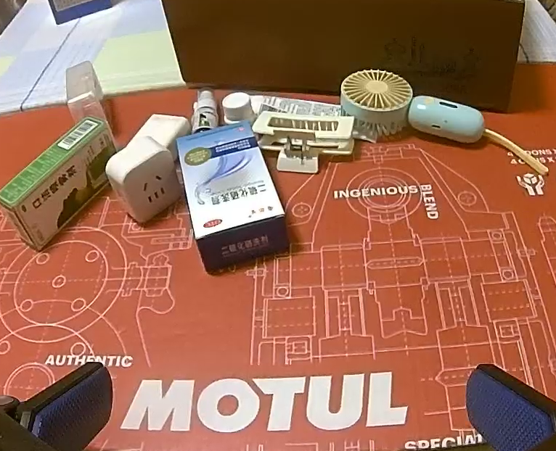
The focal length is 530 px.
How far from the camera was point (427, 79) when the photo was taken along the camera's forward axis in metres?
0.48

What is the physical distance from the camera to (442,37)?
44.1 centimetres

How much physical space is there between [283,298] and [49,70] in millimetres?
481

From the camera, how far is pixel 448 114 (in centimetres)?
44.2

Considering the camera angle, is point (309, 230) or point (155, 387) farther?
point (309, 230)

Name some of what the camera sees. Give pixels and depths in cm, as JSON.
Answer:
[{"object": "red printed cardboard sheet", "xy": [364, 317], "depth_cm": 35.3}, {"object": "green rectangular carton", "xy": [56, 183], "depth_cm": 42.4}, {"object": "mint handheld fan", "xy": [375, 100], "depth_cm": 45.2}, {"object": "cream clip", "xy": [303, 133], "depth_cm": 43.6}, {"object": "blue-and-white medicine box", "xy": [235, 198], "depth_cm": 38.7}, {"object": "small spray bottle", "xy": [205, 111], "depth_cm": 49.6}]

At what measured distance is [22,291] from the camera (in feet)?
1.33

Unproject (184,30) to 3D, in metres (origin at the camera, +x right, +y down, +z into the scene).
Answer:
(-0.094, -0.197, 0.516)

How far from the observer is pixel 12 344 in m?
0.37

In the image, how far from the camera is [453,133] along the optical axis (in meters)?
0.45

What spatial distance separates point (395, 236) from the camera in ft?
1.30

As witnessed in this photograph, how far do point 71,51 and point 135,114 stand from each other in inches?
8.46

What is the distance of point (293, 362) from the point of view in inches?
13.28

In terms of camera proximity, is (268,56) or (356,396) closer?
(356,396)

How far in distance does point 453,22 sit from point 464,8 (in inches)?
0.70

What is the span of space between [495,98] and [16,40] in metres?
0.68

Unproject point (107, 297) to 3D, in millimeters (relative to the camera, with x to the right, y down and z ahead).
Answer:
(-127, 54, 391)
